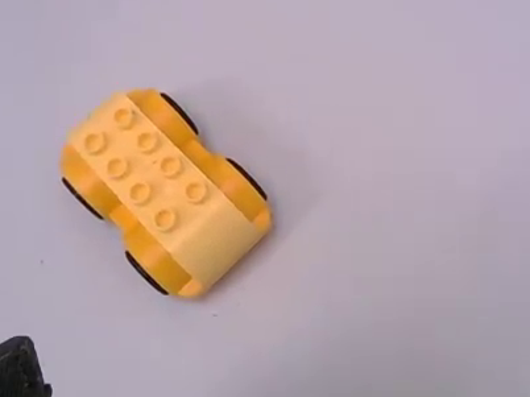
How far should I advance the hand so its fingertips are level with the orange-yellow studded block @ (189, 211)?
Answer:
10.6 cm.
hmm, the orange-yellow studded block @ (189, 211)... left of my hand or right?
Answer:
Left.
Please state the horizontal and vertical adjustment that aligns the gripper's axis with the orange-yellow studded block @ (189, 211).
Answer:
4.0 cm to the left and 2.9 cm down.
